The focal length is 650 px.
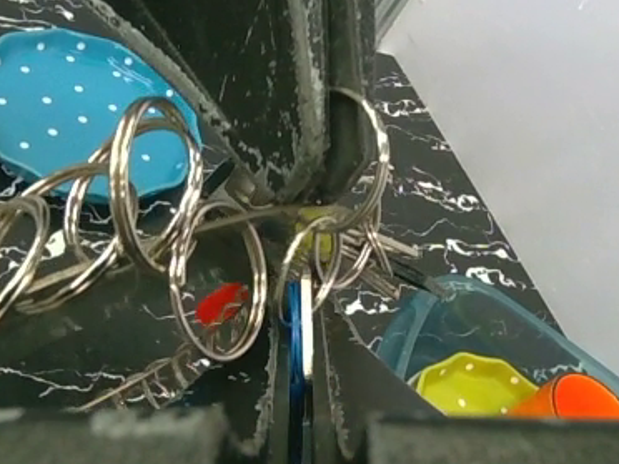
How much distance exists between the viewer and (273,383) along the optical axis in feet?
0.295

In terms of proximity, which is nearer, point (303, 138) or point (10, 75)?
point (303, 138)

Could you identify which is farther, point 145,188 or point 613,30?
point 613,30

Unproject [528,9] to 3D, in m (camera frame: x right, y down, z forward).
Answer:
(0.256, -0.261, 0.754)

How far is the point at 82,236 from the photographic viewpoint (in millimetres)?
497

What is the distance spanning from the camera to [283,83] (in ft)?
0.325

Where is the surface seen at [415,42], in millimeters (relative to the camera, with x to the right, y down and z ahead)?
(148, -265, 905)

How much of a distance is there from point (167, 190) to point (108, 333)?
14.2 centimetres

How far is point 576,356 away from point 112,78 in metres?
0.491

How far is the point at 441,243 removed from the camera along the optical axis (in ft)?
2.358

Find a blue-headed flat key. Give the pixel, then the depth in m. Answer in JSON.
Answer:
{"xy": [298, 328], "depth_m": 0.113}

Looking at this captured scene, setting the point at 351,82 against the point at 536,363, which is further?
the point at 536,363

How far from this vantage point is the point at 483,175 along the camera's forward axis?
2.688ft

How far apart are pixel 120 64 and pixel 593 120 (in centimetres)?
49.2

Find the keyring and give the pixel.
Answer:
[20, 293]

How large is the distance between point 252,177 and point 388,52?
0.884 m

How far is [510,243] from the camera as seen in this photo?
787 millimetres

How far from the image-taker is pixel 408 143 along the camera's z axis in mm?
812

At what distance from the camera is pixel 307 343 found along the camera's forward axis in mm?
105
